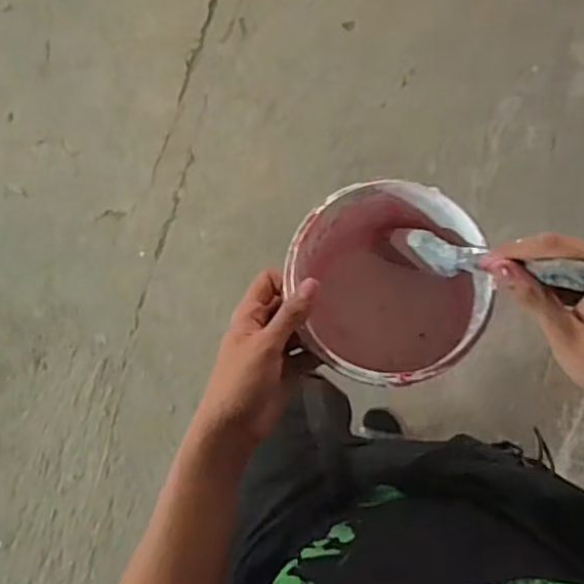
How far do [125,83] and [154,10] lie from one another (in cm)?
20.5

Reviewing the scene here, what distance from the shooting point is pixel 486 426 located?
1548 millimetres

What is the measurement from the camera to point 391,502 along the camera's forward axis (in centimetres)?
53.3

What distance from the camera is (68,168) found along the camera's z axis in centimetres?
165.5

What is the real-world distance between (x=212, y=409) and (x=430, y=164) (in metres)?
1.26

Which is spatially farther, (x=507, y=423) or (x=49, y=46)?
(x=49, y=46)

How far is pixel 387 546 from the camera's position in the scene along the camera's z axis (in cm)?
51.0

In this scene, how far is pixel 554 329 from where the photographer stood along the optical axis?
44.4cm

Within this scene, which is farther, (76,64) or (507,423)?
(76,64)

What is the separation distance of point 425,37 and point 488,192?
1.344 ft

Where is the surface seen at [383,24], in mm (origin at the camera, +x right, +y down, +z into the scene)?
(227, -663, 1614)

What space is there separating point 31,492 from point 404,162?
1205mm

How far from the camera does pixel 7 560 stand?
155.3cm

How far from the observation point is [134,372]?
5.233ft

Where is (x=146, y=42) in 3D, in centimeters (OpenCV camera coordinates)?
(-37.5, -64.0, 168.1)

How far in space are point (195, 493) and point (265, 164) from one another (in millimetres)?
1221

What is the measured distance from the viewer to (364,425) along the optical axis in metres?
1.50

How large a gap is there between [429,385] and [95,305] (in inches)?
32.48

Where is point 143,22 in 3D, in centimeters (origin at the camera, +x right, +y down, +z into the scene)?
(-38.2, -69.6, 168.9)

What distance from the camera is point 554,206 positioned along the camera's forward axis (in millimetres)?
1574
